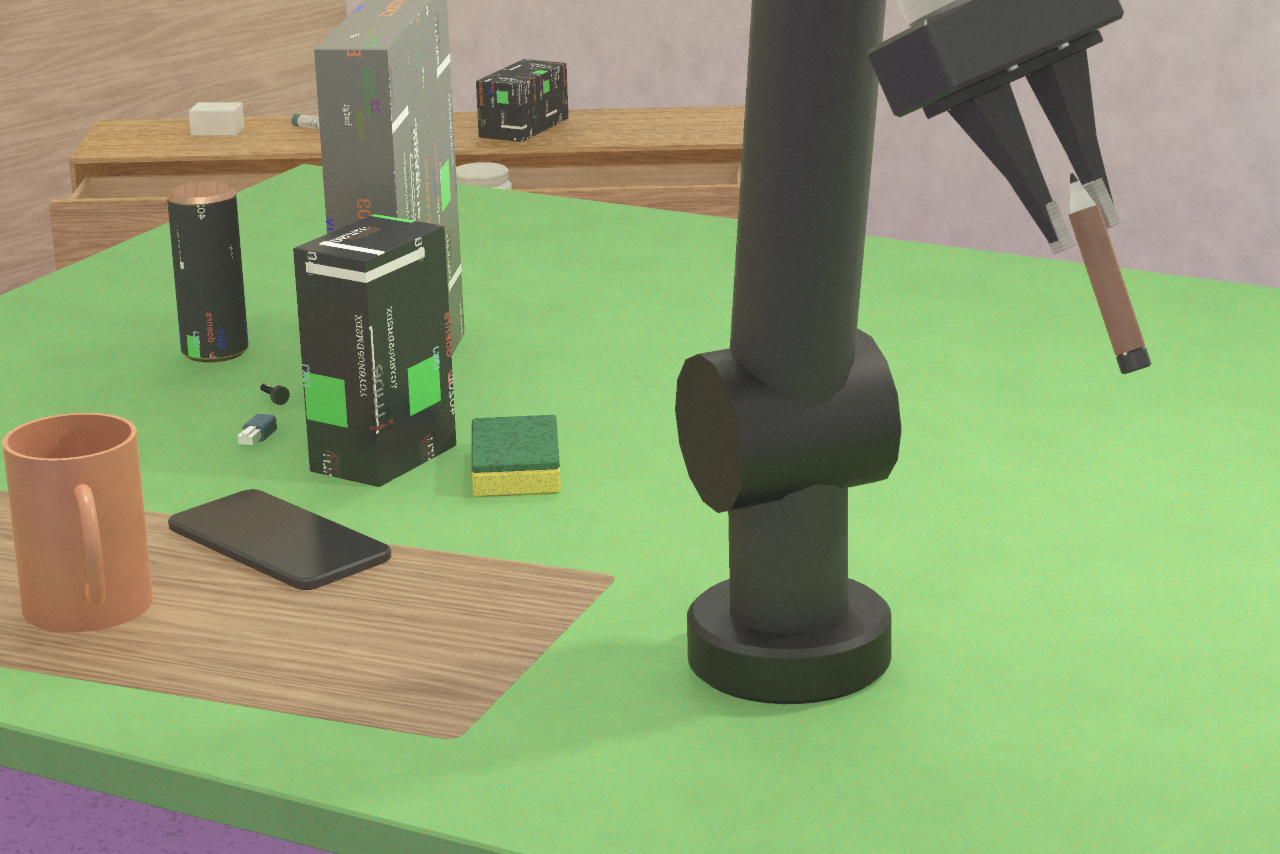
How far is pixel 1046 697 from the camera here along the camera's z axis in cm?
163.7

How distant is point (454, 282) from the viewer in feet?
7.301

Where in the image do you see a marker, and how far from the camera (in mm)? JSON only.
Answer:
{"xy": [1107, 280], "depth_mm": 1291}

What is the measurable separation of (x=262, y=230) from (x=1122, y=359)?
139.0 centimetres

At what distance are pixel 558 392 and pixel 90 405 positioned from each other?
35.3 cm

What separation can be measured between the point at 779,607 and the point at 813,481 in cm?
8.1

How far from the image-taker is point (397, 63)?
6.581 feet

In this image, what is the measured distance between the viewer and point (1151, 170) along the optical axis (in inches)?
168.57

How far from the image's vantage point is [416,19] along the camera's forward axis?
6.779ft

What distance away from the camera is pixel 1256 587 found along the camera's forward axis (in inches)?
69.75

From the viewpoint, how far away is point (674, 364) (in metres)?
2.190

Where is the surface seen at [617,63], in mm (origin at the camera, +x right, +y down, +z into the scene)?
(-40, -650, 5083)

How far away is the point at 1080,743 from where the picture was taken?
158.3 centimetres

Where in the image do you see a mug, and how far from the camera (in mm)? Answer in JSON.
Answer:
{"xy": [78, 521], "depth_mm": 1733}

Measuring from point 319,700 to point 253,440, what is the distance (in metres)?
0.422

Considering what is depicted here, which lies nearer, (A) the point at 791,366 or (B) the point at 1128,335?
(B) the point at 1128,335

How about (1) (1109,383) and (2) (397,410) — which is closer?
(2) (397,410)

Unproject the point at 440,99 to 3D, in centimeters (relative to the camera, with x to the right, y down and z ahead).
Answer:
(-15.1, -24.9, 215.8)

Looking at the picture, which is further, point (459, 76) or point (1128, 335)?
point (459, 76)
